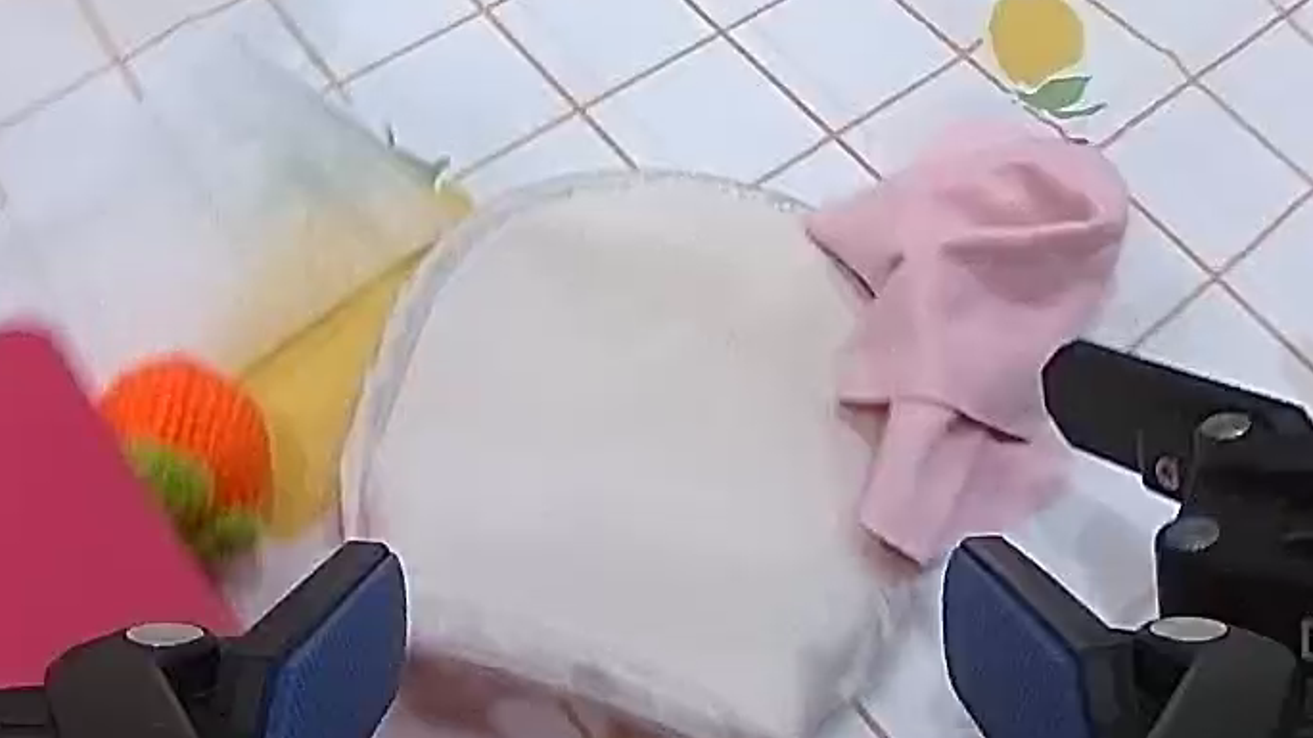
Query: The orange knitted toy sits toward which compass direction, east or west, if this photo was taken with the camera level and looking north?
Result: West.
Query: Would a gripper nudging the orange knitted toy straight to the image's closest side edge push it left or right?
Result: Left.
